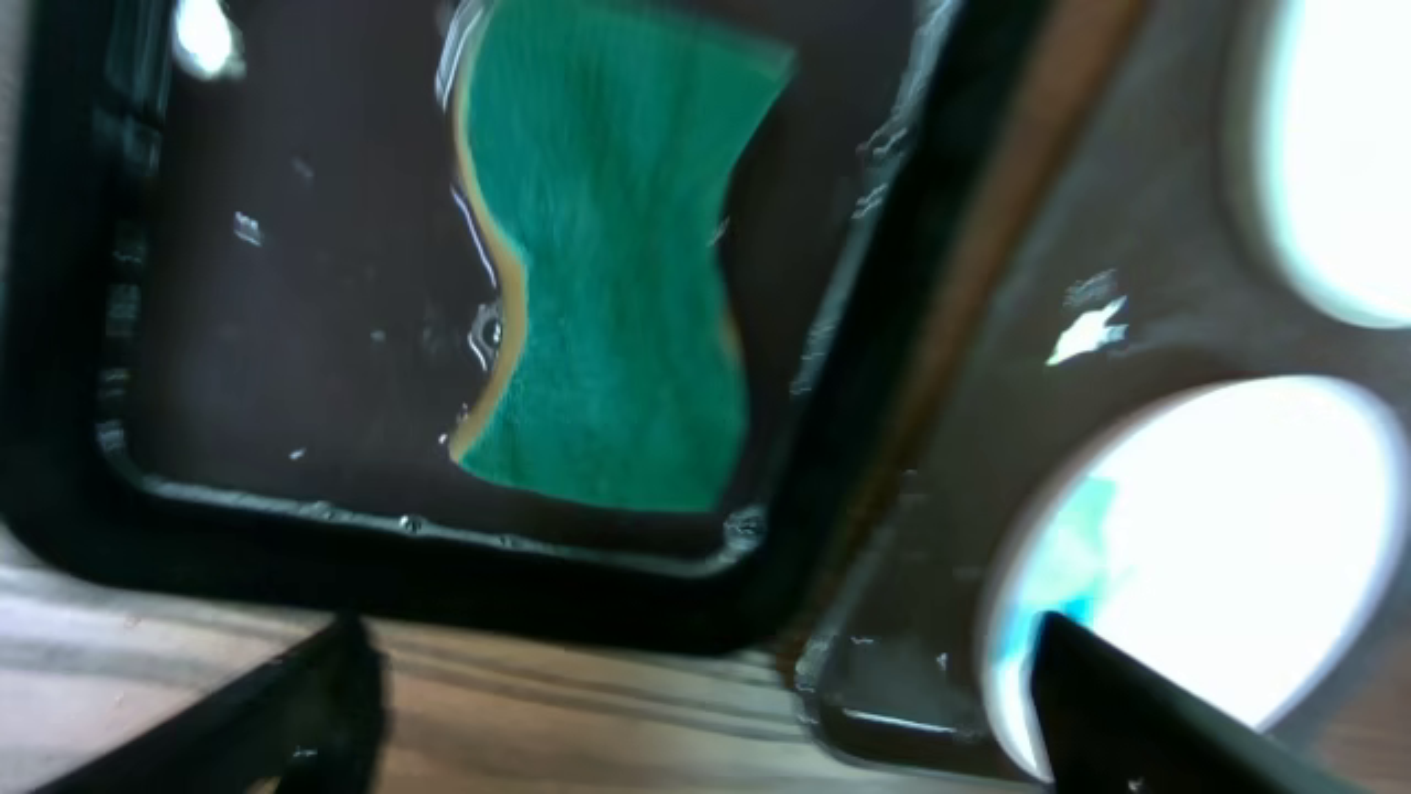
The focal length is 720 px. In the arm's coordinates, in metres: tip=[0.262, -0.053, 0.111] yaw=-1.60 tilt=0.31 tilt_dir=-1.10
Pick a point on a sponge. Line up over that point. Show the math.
Sponge: pixel (614, 95)
Where the gripper would land: (608, 430)
Offset right in the image ≈ 0.004 m
Offset up in the image ≈ 0.076 m
Image right, in the arm's axes = (cos(yaw), sin(yaw)) = (cos(-1.60), sin(-1.60)) = (-0.029, -1.000)
Image up, in the arm's axes = (-sin(yaw), cos(yaw)) = (1.000, -0.029)
Move = offset right × image right + offset up × image up = 0.004 × (-0.029, -1.000) + 0.076 × (1.000, -0.029) = (0.076, -0.006) m
Target = tip + move = (0.262, -0.053) + (0.076, -0.006) = (0.338, -0.059) m
Distance to move = √(0.076² + (-0.006)²) = 0.076 m
Lined up already (within 0.02 m)? 0.076 ≥ 0.02, so no
